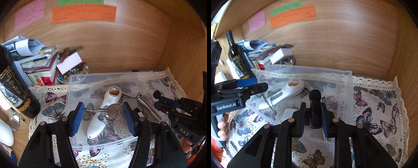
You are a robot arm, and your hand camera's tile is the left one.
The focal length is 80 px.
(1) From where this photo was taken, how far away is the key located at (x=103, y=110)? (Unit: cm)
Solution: About 11.8 centimeters.
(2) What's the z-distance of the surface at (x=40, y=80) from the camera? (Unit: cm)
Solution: I'd say 16.7 centimeters.
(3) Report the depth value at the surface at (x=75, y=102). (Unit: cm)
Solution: It's roughly 21.0 centimeters from the lens.
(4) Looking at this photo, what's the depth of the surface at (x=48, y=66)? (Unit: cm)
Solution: 15.9 centimeters, roughly.
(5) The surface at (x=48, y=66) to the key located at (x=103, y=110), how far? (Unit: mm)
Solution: Approximately 164 millimeters.
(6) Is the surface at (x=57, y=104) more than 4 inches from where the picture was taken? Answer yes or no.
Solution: yes
